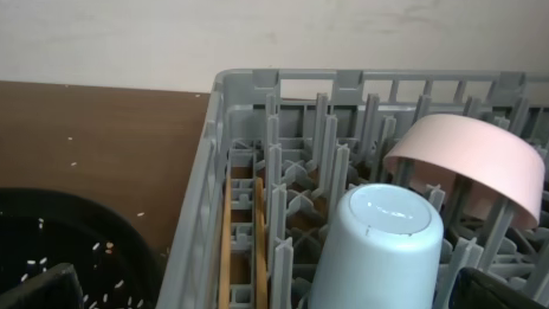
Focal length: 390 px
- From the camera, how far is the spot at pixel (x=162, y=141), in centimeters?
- about 50.5 cm
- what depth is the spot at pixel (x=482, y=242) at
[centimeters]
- about 29.7 cm
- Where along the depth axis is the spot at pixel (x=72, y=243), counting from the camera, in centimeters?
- about 33.5 cm
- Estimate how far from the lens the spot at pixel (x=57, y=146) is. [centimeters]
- about 48.7 cm
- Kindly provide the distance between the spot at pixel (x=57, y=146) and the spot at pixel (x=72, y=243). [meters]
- about 0.204 m
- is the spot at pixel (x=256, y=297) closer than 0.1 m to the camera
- no
